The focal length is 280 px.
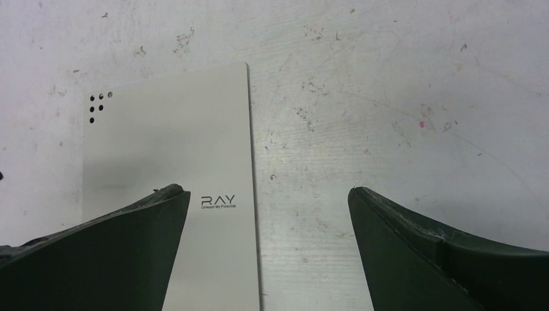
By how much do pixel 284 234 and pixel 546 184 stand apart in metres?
0.218

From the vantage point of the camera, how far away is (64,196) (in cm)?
40.0

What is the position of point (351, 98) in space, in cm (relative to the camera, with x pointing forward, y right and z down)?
(27.1, 7.7, -5.5)

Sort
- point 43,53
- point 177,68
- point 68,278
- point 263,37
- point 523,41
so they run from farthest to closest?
1. point 43,53
2. point 177,68
3. point 263,37
4. point 523,41
5. point 68,278

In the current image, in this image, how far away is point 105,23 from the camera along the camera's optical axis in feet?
1.311

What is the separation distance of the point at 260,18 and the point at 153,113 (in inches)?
6.83

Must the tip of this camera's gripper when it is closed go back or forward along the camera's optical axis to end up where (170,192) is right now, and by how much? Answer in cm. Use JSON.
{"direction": "back", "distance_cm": 2.1}

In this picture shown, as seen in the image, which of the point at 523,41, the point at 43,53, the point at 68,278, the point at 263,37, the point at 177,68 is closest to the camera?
the point at 68,278

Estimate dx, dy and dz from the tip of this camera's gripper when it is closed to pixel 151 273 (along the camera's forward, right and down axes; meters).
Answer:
(-0.042, -0.043, 0.027)

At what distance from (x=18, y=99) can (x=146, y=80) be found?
276 mm

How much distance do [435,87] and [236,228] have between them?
0.233 metres

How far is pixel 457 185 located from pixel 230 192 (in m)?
0.214

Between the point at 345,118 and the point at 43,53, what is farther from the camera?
the point at 43,53

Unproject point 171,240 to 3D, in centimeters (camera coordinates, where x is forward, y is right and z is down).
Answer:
(12.9, -4.6, 3.9)

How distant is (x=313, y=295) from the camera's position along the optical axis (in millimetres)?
268

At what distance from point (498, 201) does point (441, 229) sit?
19.1 centimetres

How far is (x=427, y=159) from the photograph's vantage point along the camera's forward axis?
0.799 feet

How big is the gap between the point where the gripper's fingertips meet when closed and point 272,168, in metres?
0.144

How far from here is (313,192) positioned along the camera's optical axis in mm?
276

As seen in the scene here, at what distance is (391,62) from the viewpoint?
0.856 ft

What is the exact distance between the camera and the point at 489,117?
23.0 centimetres

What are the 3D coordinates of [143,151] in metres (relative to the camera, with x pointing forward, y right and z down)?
(0.352, -0.162, -0.005)

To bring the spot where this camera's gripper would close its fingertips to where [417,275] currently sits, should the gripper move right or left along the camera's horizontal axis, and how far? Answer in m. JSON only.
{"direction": "right", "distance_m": 0.045}

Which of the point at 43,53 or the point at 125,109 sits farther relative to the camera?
the point at 43,53

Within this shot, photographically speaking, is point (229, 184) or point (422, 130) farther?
point (229, 184)

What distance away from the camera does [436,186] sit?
24.0 cm

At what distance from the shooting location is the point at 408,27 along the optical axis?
25.8 cm
